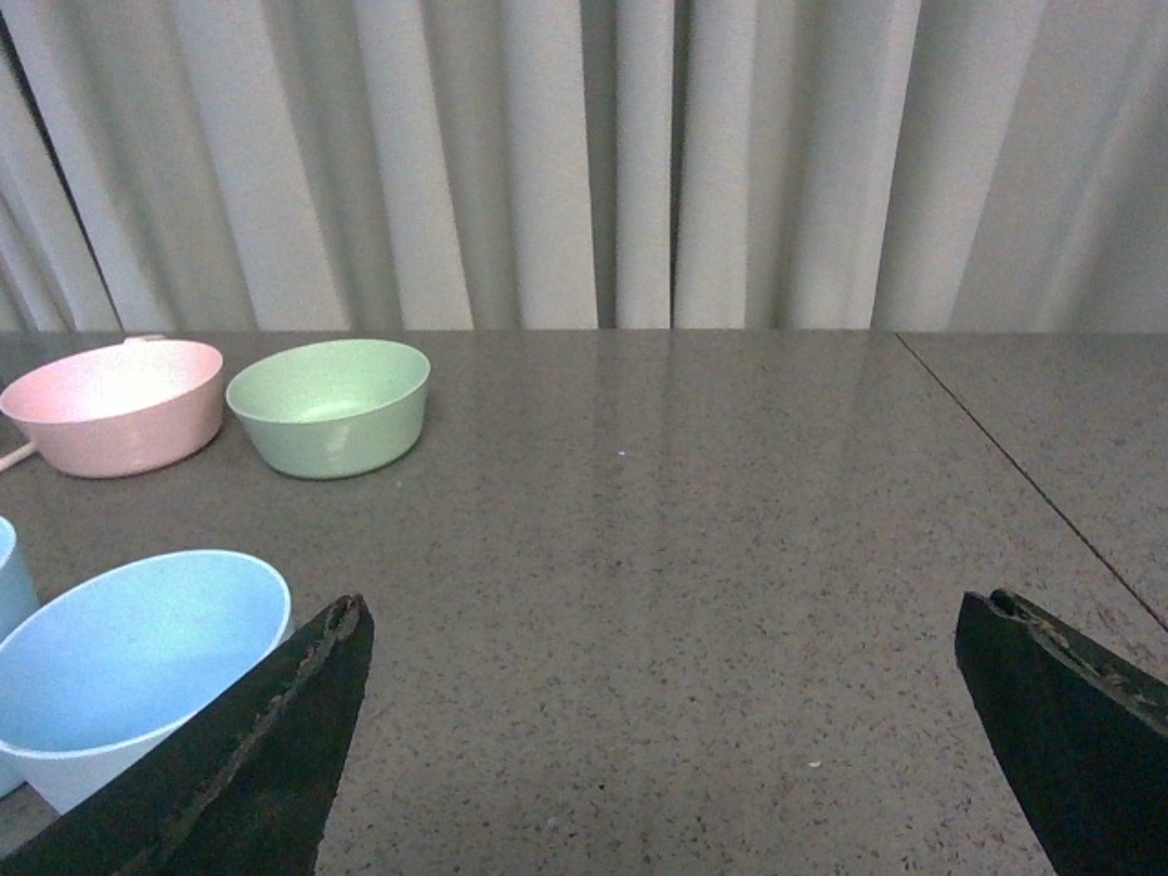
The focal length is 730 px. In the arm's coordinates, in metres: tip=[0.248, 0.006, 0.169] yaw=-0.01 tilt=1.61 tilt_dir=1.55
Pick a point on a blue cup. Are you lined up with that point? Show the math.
Blue cup: pixel (19, 597)
Spot straight below the gripper: below the picture
Offset right in the picture ≈ -0.200 m
Offset up in the picture ≈ 0.111 m
Picture right, in the arm's axes = (cos(yaw), sin(yaw)) = (cos(-0.01), sin(-0.01)) = (1.000, -0.010)
Picture up, in the arm's axes = (-sin(yaw), cos(yaw)) = (0.010, 1.000)
Move = offset right · picture right + offset up · picture up = -0.200 · (1.000, -0.010) + 0.111 · (0.010, 1.000) = (-0.199, 0.113) m
New position = tip + move = (0.248, 0.006) + (-0.199, 0.113) = (0.049, 0.119) m
Length of the move = √((-0.199)² + 0.113²) = 0.229 m
Lined up (within 0.02 m)? 0.229 ≥ 0.02, so no
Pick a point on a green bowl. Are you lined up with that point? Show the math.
Green bowl: pixel (289, 406)
Spot straight below the gripper: below the picture
Offset right in the picture ≈ -0.208 m
Offset up in the picture ≈ 0.358 m
Picture right, in the arm's axes = (cos(yaw), sin(yaw)) = (cos(-0.01), sin(-0.01)) = (1.000, -0.010)
Picture up, in the arm's axes = (-sin(yaw), cos(yaw)) = (0.010, 1.000)
Move = offset right · picture right + offset up · picture up = -0.208 · (1.000, -0.010) + 0.358 · (0.010, 1.000) = (-0.204, 0.360) m
New position = tip + move = (0.248, 0.006) + (-0.204, 0.360) = (0.044, 0.366) m
Length of the move = √((-0.204)² + 0.360²) = 0.414 m
Lined up (within 0.02 m)? 0.414 ≥ 0.02, so no
